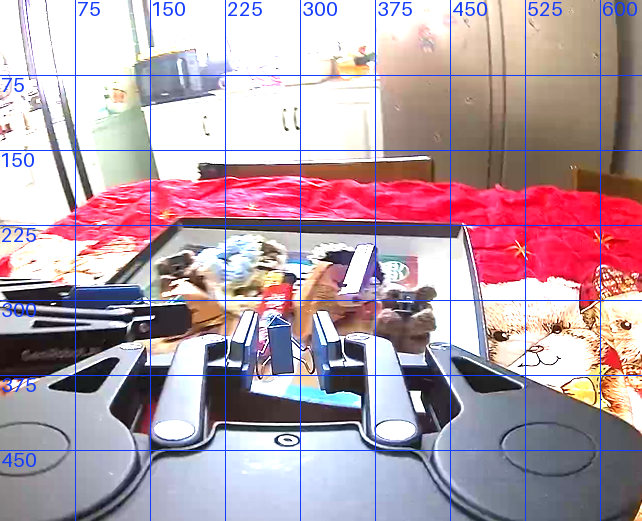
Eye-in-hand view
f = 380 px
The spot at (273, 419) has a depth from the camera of 21.1 cm.
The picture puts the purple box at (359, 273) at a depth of 30.5 cm.
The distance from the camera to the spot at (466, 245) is 33.2 cm.
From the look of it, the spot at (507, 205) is 45.1 cm from the camera.
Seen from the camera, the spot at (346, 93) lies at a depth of 158.8 cm.
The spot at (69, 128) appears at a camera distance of 150.4 cm.
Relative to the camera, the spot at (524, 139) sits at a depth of 115.0 cm.
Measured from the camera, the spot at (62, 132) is 153.4 cm away.
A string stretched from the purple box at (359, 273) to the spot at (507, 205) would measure 27.2 cm.
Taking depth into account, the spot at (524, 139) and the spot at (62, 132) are 211.5 cm apart.
